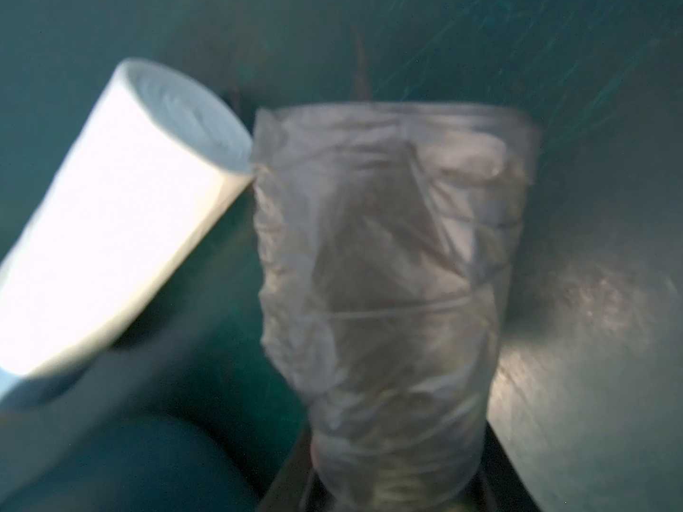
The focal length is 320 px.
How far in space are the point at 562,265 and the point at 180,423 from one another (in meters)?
0.166

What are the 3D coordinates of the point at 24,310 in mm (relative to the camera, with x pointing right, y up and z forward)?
(-115, -18, 133)

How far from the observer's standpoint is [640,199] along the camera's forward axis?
88 millimetres

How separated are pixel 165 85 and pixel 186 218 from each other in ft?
0.134

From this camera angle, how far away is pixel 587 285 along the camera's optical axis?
9.9 centimetres

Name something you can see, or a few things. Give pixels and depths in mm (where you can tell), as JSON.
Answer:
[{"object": "white roll", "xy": [107, 226], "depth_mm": 118}, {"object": "grey roll", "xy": [389, 260]}]

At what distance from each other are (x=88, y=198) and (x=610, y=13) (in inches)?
6.72

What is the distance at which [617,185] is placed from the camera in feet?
0.294

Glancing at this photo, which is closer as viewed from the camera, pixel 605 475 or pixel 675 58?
pixel 675 58

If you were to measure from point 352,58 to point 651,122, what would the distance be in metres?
0.096

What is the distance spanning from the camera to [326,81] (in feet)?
0.378

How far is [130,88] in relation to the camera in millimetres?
100

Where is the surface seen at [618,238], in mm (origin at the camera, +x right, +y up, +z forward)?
(89, 5, 92)

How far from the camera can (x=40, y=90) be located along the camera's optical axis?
6.41 inches

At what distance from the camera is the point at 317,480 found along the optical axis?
0.227ft

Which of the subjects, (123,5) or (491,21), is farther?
(123,5)

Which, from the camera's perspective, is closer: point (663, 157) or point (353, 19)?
point (663, 157)

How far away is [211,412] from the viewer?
0.543 feet
